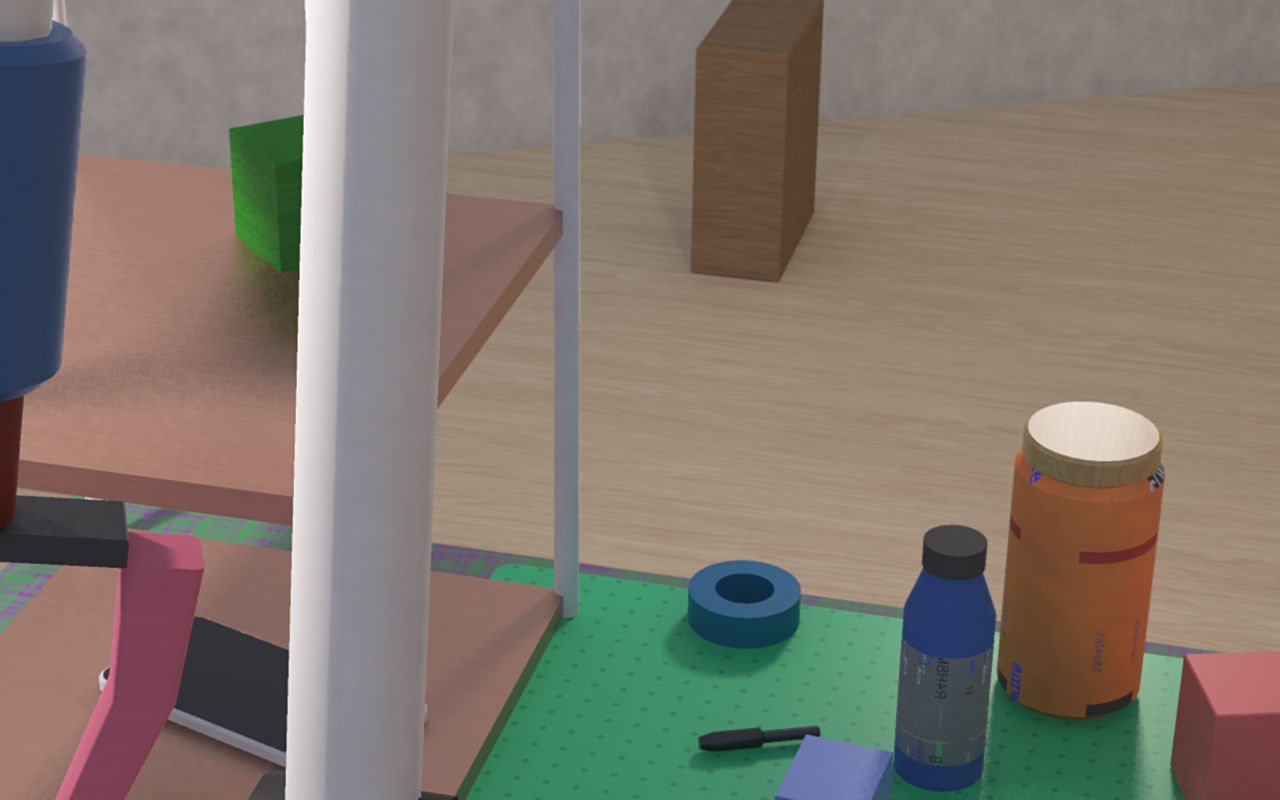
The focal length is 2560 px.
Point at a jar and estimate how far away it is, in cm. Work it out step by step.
Position in the image: (1080, 560)
Endpoints: (1060, 718), (1097, 403)
Size in the image = sqrt((1097 - 1060)^2 + (718 - 403)^2) = 317 px
Real size: about 15.9 cm
Depth = focal length * real size / size in the image = 2560 * 15.9 / 317 = 128.4 cm
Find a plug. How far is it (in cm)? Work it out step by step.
Position in the image: (752, 737)
Endpoints: (698, 743), (819, 731)
Size in the image = sqrt((819 - 698)^2 + (743 - 731)^2) = 122 px
Real size: about 6.1 cm
Depth = focal length * real size / size in the image = 2560 * 6.1 / 122 = 128.0 cm
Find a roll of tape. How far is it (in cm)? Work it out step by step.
Position in the image: (758, 609)
Endpoints: (688, 604), (800, 604)
Size in the image = 800 - 688 = 112 px
Real size: about 5.9 cm
Depth = focal length * real size / size in the image = 2560 * 5.9 / 112 = 134.9 cm
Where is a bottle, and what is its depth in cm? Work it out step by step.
Position in the image: (945, 664)
Endpoints: (900, 654), (992, 661)
Size in the image = sqrt((992 - 900)^2 + (661 - 654)^2) = 92 px
Real size: about 4.4 cm
Depth = focal length * real size / size in the image = 2560 * 4.4 / 92 = 122.4 cm
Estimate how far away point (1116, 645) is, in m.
1.272
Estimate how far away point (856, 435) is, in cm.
359.7
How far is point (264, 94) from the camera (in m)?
4.416
